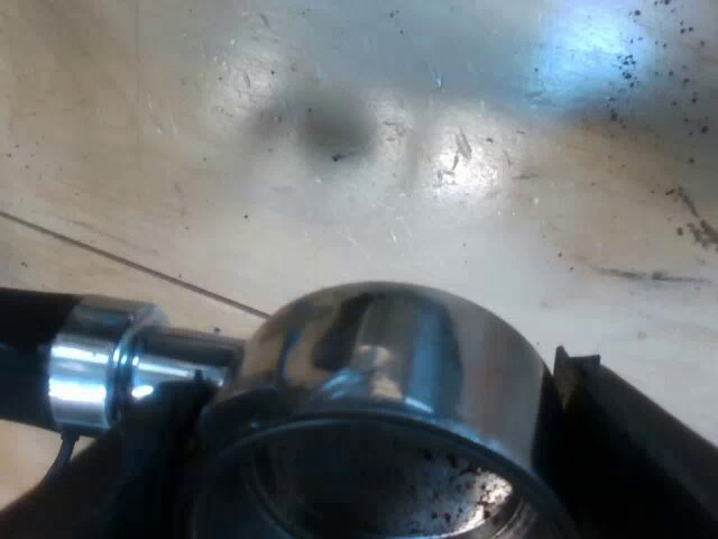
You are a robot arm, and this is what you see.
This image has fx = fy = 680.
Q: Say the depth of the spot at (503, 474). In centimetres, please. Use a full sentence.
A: The spot at (503, 474) is at a depth of 9.0 centimetres.
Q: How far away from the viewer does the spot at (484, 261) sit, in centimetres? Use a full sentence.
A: Seen from the camera, the spot at (484, 261) lies at a depth of 25.8 centimetres.
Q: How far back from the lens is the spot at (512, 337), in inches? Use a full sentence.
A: The z-distance from the camera to the spot at (512, 337) is 4.2 inches.
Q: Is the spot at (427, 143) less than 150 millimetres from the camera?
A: No
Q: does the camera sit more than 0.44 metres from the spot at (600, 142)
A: No
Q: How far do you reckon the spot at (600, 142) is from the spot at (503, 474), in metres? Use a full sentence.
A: The distance from the spot at (600, 142) to the spot at (503, 474) is 0.165 metres.
